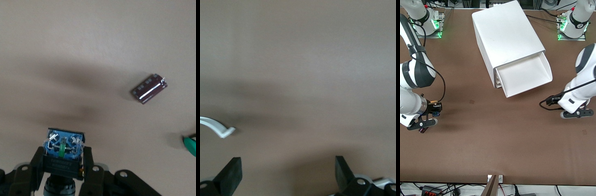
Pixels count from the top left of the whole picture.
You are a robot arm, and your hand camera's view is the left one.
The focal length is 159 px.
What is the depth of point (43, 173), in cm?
14.7
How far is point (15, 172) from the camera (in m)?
0.115
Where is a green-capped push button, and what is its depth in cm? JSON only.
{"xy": [193, 147], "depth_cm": 28.5}
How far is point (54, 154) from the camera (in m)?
0.144
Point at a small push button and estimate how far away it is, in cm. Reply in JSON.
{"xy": [63, 152], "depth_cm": 14.2}
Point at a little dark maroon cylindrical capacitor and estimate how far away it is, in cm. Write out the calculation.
Position in the image: (149, 88)
Edges: (135, 98), (162, 77)
Apparent span = sqrt((162 - 135)^2 + (98 - 77)^2) = 34 px
Physical span: about 5.5 cm
Distance = focal length * physical span / apparent span = 159 * 5.5 / 34 = 25.7 cm
